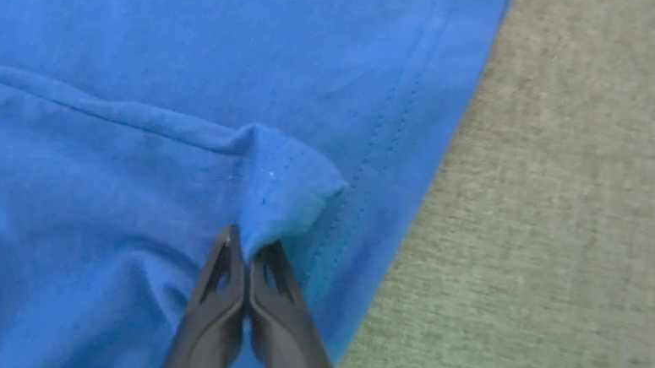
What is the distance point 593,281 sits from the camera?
0.12m

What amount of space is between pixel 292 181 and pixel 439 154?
0.04 m

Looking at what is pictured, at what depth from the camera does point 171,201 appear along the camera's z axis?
103 millimetres

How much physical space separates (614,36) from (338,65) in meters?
0.08

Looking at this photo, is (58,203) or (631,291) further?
(631,291)

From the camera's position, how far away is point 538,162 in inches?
4.88

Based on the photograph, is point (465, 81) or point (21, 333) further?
point (465, 81)

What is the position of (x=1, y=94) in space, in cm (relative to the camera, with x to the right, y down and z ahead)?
(-8.9, -2.6, 10.2)

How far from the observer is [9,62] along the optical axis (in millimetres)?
110

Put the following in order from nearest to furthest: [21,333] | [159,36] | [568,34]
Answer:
1. [21,333]
2. [159,36]
3. [568,34]

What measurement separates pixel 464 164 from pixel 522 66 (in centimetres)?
3.5

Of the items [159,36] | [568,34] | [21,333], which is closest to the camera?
[21,333]

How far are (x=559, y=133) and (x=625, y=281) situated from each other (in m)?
0.04

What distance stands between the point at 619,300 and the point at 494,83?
65 mm

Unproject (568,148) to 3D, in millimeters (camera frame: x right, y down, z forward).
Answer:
(64, -9, 126)

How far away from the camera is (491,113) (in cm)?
12.6

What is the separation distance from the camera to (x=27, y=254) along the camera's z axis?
95mm

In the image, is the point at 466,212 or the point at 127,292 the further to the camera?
the point at 466,212

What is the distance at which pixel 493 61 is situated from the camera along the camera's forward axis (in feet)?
0.43

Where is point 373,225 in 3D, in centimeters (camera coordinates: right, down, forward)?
(1.1, 1.1, 11.0)

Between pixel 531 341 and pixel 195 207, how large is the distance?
91mm

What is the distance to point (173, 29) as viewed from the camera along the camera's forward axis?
0.12 meters

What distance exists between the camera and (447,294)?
0.364 feet
